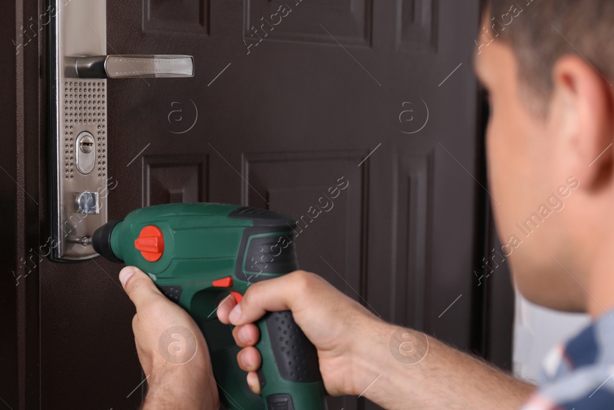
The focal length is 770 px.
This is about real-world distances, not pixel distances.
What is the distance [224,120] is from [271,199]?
164mm

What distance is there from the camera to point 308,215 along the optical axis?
1.35 metres

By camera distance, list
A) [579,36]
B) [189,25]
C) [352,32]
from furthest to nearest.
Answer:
[352,32], [189,25], [579,36]

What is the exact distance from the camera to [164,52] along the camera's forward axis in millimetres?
1111

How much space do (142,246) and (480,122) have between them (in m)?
0.93

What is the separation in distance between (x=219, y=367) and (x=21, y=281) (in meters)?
0.28

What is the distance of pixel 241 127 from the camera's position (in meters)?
1.22

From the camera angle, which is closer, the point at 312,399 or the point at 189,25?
the point at 312,399

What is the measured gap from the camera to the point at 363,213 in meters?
1.45

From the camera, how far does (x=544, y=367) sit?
57 cm

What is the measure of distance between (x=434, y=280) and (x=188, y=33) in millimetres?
757

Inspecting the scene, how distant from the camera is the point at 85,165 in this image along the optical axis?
1.03 m

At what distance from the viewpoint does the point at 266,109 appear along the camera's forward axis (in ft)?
4.11

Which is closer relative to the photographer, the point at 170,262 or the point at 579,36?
the point at 579,36

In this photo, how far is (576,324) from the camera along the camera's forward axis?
5.70 feet

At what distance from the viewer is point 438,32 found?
154cm

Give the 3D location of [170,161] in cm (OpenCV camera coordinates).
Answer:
(-20, -6, 114)

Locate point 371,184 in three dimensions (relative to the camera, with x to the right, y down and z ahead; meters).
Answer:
(0.12, -0.04, 1.45)

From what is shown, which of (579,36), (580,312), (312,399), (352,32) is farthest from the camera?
(352,32)

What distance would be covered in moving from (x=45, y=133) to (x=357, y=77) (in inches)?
23.2

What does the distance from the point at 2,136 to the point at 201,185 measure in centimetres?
32

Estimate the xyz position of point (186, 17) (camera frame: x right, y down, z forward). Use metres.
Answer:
(-0.18, -0.27, 1.13)

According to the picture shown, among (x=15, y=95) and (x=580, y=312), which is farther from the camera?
(x=15, y=95)
